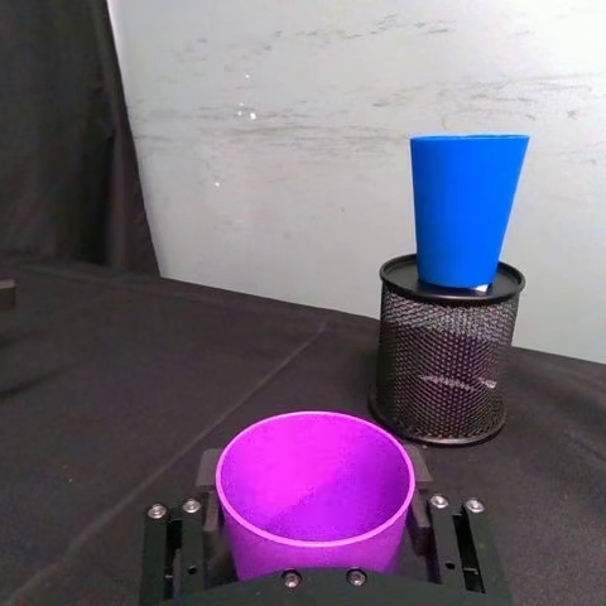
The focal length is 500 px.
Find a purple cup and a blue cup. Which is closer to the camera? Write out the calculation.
Purple cup: pixel (316, 486), depth ≈ 16.5 cm
Blue cup: pixel (465, 173), depth ≈ 25.5 cm
Compare the depths: 16.5 < 25.5
Closer: purple cup
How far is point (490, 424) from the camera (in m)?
0.305
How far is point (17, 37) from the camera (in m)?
0.742
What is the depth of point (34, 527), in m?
0.250
